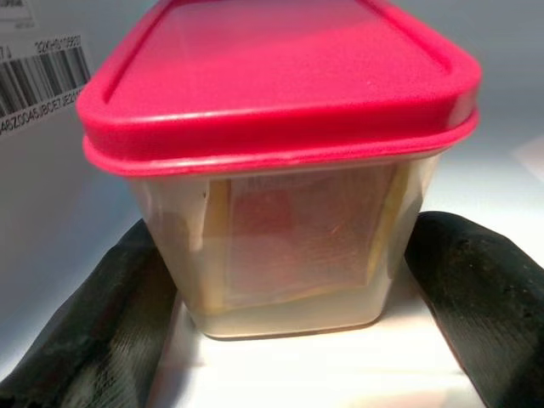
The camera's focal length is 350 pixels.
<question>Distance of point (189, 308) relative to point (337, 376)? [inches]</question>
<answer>approx 1.5in</answer>
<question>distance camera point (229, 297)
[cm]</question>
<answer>The depth is 7.3cm.</answer>
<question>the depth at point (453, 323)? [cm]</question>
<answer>Looks like 7.5cm.</answer>
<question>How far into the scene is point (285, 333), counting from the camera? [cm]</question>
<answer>Roughly 8.5cm.</answer>
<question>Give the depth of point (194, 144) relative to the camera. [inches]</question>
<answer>It's roughly 2.0in from the lens.</answer>
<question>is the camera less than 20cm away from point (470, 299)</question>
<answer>yes</answer>
